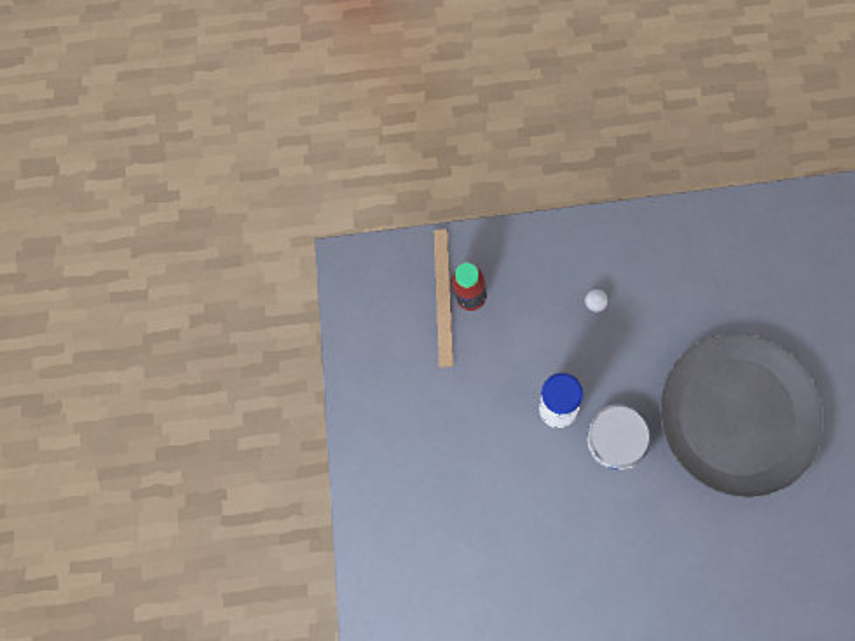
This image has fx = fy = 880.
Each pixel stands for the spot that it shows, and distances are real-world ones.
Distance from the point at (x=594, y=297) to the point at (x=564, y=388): 18.6 cm
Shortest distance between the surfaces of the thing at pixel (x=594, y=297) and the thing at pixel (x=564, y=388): 12.0 cm
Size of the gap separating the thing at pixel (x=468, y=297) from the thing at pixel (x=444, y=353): 0.8 cm
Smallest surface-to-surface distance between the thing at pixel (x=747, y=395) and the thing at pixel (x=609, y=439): 1.7 cm
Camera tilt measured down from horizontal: 75°
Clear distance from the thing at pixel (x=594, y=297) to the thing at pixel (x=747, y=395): 12.5 cm
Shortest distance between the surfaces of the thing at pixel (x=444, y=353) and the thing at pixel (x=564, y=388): 13.4 cm
